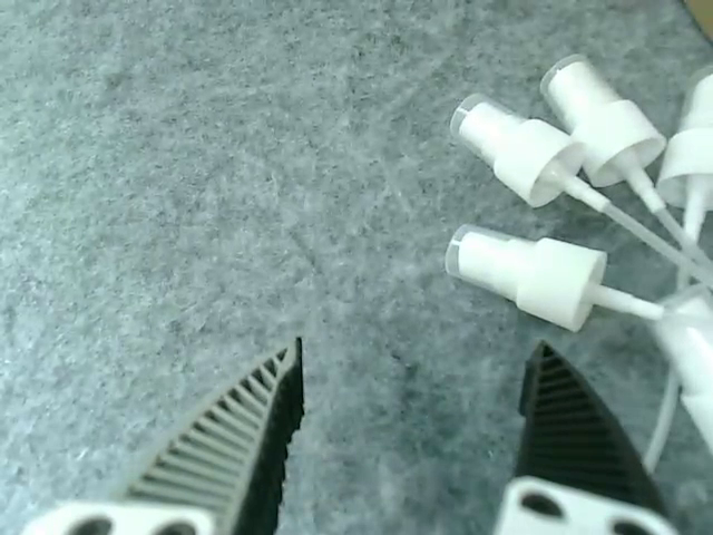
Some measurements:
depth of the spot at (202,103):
21 centimetres.
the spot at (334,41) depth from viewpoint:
21 centimetres.
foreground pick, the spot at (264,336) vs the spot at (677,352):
The spot at (677,352).
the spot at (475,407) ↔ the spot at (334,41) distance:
16 centimetres.
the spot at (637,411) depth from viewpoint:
16 centimetres.
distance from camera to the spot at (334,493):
16 centimetres.
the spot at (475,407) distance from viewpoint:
16 centimetres.
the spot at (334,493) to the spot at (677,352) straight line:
11 centimetres.
